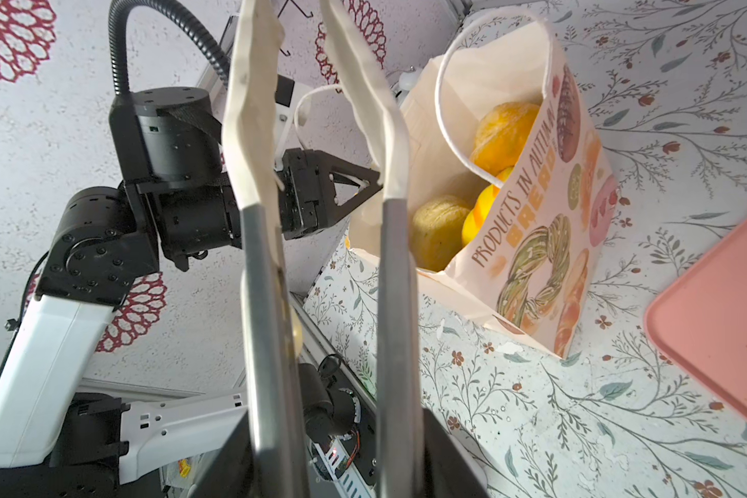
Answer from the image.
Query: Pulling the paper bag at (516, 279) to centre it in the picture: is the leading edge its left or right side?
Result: Left.
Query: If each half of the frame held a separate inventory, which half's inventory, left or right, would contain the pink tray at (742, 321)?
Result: Right.
